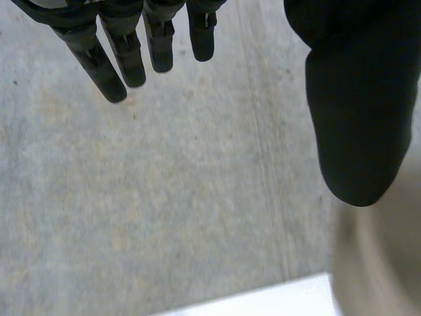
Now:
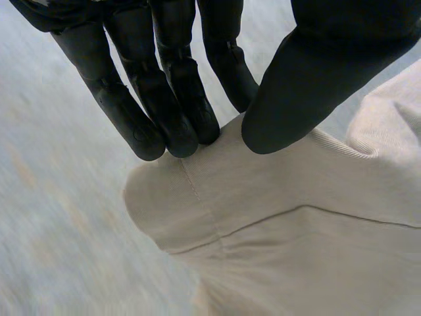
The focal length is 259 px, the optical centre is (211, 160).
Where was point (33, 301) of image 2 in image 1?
[22, 152]
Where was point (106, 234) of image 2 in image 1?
[121, 119]
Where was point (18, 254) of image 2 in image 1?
[25, 98]
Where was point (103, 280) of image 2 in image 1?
[99, 164]
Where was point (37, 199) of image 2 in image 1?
[64, 49]
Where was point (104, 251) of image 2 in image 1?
[111, 135]
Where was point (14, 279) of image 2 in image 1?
[12, 121]
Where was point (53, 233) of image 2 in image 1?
[67, 92]
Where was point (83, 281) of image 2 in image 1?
[78, 156]
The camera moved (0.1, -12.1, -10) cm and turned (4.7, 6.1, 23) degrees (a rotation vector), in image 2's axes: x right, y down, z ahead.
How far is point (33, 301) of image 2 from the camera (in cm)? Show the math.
Same point in image 1: (22, 152)
Lens distortion: small
With the camera's turn undone = (22, 152) rotated by (-4.7, -6.1, -23) degrees = (-8, 261)
Parallax in x = -8 - 33 = -41 px
Pixels from centre = -8 - 211 = -219 px
Depth = (focal length * move right - pixels from centre * move ahead) / parallax = (259 * 0.1 - (-219) * (-10)) / (-41) = (25.9 - 2190) / (-41) = -2164.1 / (-41) = 52.8 cm
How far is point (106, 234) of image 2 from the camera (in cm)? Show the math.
Same point in image 1: (121, 119)
Lens distortion: small
With the camera's turn undone = (121, 119) rotated by (-4.7, -6.1, -23) degrees = (85, 184)
Parallax in y = 184 - 234 = -50 px
Pixels from centre = 184 - 160 = 24 px
Depth = (focal length * move down - pixels from centre * move ahead) / parallax = (259 * (-12.1) - 24 * (-10)) / (-50) = (-3133.9 - (-240)) / (-50) = -2893.9 / (-50) = 57.9 cm
